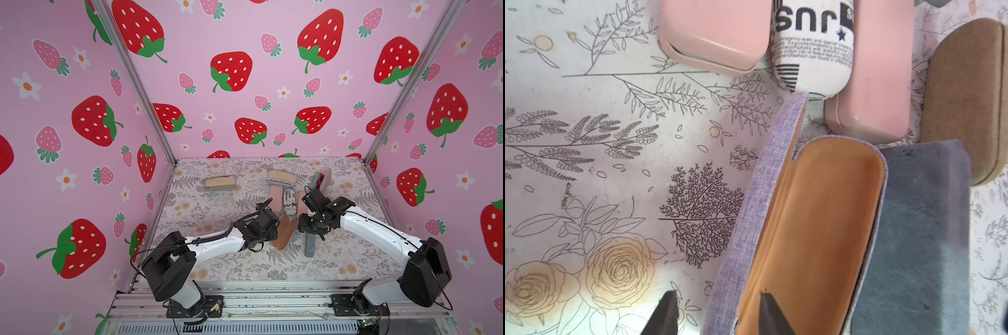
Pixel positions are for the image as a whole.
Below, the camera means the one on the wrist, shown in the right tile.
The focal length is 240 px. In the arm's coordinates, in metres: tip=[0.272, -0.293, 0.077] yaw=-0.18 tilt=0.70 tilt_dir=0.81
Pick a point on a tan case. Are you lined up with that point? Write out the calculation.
Tan case: at (966, 99)
Spot straight below the gripper: (682, 256)
Gap right in the image ≈ 0.258 m
Gap up in the image ≈ 0.117 m
Image right, in the arm's axes = (cos(yaw), sin(yaw)) = (cos(-0.18), sin(-0.18)) = (0.984, -0.179)
Image up, in the arm's axes = (-sin(yaw), cos(yaw)) = (0.179, 0.984)
Move = gap right × image right + gap up × image up = 0.258 × (0.984, -0.179) + 0.117 × (0.179, 0.984) = (0.275, 0.069) m
Goal = tip + move = (0.272, -0.293) + (0.275, 0.069) = (0.547, -0.224) m
Distance to move = √(0.275² + 0.069²) = 0.284 m
Lined up (within 0.02 m)? 0.284 ≥ 0.02, so no
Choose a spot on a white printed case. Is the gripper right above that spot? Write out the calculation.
White printed case: at (816, 19)
Spot straight below the gripper: (682, 256)
Gap right in the image ≈ 0.082 m
Gap up in the image ≈ 0.149 m
Image right, in the arm's axes = (cos(yaw), sin(yaw)) = (cos(-0.18), sin(-0.18)) = (0.984, -0.179)
Image up, in the arm's axes = (-sin(yaw), cos(yaw)) = (0.179, 0.984)
Move = gap right × image right + gap up × image up = 0.082 × (0.984, -0.179) + 0.149 × (0.179, 0.984) = (0.107, 0.132) m
Goal = tip + move = (0.272, -0.293) + (0.107, 0.132) = (0.379, -0.161) m
Distance to move = √(0.107² + 0.132²) = 0.170 m
Lined up (within 0.02 m)? 0.170 ≥ 0.02, so no
